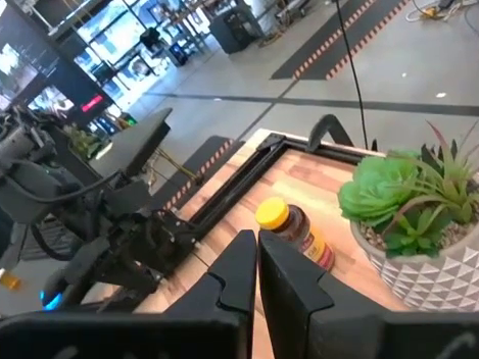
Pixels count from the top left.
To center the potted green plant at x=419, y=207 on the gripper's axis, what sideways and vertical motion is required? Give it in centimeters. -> right: 16.7, down: 7.0
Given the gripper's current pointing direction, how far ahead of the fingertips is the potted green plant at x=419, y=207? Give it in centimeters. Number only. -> 18.4
